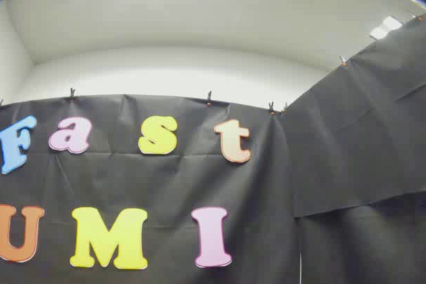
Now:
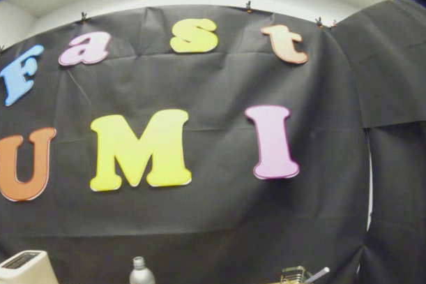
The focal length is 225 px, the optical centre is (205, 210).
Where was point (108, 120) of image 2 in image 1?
[85, 211]
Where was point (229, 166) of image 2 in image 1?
[176, 257]
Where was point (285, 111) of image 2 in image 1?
[223, 212]
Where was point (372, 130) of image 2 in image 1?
[301, 218]
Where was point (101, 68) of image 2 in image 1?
[82, 160]
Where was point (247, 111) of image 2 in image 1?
[193, 213]
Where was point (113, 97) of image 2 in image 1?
[90, 190]
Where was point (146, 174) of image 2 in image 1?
[113, 258]
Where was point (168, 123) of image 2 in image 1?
[131, 221]
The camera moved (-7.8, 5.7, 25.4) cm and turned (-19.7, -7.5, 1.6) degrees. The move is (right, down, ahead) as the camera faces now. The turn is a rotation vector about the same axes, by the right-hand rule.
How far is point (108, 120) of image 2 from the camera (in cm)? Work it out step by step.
In image 1: (85, 211)
Lens distortion: too large to triangulate
Depth ~ 71.0 cm
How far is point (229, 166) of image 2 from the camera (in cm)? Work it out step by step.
In image 1: (176, 257)
Lens distortion: too large to triangulate
Depth ~ 76.8 cm
